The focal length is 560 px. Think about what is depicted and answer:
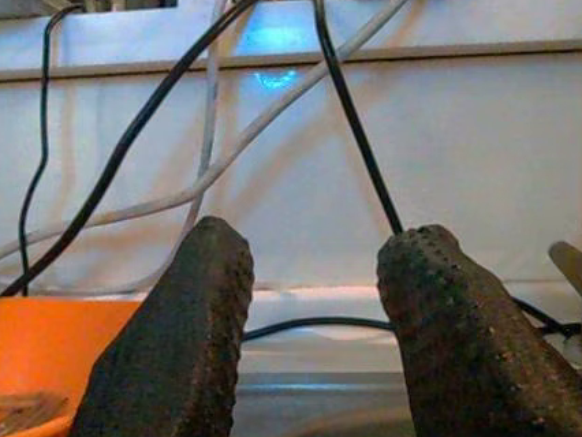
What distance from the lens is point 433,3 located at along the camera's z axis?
0.341 metres

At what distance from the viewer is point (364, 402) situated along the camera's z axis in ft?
1.006

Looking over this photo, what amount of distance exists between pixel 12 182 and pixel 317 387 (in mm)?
260

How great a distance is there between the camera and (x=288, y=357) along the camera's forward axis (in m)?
0.364

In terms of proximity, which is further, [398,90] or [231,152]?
[398,90]

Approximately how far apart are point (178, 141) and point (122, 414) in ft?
1.091

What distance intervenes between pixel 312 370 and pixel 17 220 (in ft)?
0.780

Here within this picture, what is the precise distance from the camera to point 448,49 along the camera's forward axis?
14.09 inches

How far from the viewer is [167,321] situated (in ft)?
0.238

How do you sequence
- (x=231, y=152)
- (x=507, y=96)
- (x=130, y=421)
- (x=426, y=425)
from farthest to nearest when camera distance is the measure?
(x=507, y=96) → (x=231, y=152) → (x=426, y=425) → (x=130, y=421)

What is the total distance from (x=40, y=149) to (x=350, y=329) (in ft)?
0.836

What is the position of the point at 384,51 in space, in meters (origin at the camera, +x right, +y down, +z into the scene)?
(0.061, -0.109, 0.355)

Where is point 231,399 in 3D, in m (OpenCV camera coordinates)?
(-0.008, 0.025, 0.075)

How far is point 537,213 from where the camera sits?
1.230 feet

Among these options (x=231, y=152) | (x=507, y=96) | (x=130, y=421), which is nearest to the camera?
(x=130, y=421)

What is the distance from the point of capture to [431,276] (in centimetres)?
8.8

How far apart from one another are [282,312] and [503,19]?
0.242 metres

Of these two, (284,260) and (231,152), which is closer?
(231,152)

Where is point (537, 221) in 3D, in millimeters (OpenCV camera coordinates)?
(167, 2, 376)

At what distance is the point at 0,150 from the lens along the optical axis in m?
0.392

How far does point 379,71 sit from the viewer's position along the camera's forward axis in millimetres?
371
